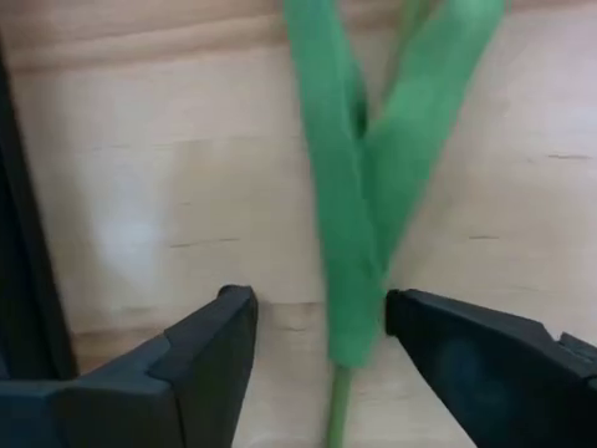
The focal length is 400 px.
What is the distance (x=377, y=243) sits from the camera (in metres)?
0.09

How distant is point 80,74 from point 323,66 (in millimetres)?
57

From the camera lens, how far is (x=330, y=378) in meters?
0.10

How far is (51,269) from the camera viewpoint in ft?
0.36

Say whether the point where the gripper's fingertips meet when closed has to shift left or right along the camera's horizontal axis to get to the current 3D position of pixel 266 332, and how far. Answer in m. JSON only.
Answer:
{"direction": "left", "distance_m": 0.022}

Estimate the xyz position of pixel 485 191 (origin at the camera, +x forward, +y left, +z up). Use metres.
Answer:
(0.087, -0.041, 0.007)

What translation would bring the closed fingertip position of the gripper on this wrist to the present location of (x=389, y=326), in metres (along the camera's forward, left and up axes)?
(-0.011, -0.008, -0.005)

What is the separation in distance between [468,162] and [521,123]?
0.01 meters

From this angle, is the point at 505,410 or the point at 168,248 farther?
the point at 168,248

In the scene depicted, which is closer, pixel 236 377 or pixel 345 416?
pixel 236 377

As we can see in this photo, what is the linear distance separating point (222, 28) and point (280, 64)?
0.052 feet

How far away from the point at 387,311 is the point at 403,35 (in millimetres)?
62

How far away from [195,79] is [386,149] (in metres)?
0.04

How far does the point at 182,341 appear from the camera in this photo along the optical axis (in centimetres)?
7.1

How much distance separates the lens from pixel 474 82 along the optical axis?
8.1cm

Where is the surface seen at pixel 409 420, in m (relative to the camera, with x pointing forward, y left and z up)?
(0.105, -0.030, -0.052)

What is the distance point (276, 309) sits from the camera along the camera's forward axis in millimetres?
103

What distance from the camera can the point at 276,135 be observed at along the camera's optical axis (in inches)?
3.54

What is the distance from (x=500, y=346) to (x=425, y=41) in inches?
2.43

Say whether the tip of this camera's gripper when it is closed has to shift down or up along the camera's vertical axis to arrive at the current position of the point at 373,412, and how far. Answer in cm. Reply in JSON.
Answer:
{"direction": "down", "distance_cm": 2.9}

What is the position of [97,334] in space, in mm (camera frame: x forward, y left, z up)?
(112, 55, -30)

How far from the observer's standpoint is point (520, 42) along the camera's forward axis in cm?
7.9

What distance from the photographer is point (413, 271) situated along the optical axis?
0.302ft

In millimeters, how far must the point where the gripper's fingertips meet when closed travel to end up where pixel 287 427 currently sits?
41
